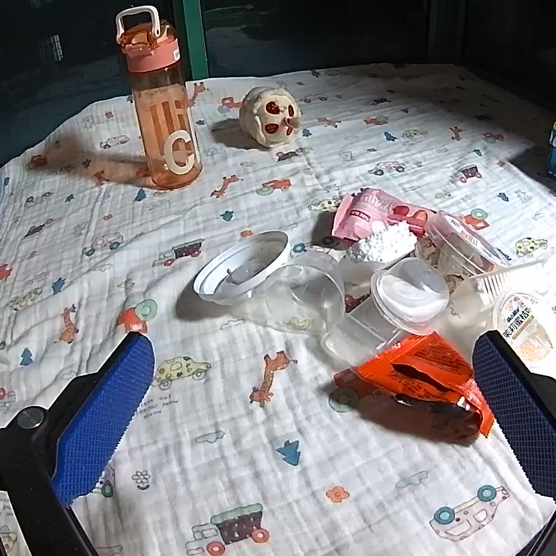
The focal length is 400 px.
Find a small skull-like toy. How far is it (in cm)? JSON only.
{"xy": [270, 115], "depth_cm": 53.1}
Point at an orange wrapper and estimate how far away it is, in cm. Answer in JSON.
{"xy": [423, 380], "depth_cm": 24.3}
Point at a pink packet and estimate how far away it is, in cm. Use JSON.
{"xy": [375, 211], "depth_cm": 40.4}
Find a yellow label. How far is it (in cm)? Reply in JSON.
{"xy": [525, 320], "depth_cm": 26.7}
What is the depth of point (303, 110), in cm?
68.1
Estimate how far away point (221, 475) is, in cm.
22.0
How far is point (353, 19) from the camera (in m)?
0.763
